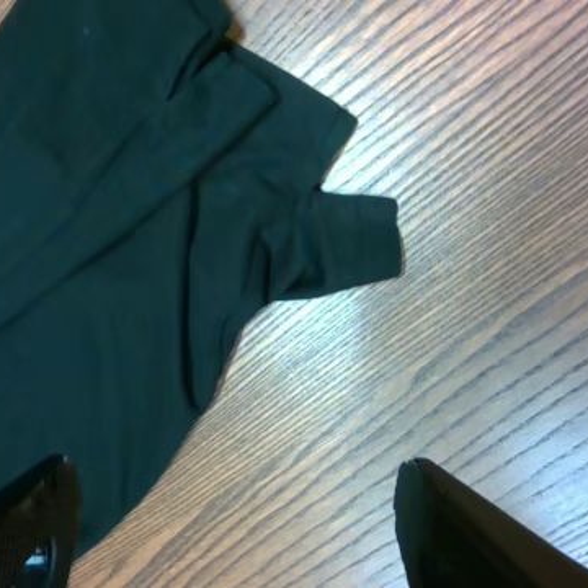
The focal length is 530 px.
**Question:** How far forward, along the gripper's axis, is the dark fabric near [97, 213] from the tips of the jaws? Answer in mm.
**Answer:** Looks like 234 mm.

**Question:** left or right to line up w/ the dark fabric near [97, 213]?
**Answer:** From what I can see, left.

